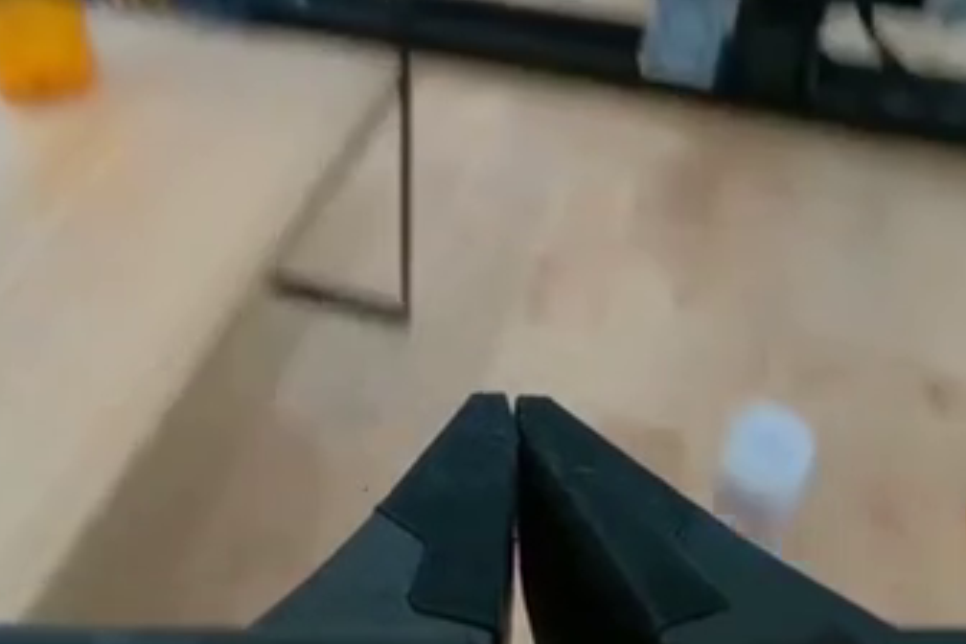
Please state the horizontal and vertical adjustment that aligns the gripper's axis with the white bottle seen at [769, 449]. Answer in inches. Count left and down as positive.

-4.8, 4.9

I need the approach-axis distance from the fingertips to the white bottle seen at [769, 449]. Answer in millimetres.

215

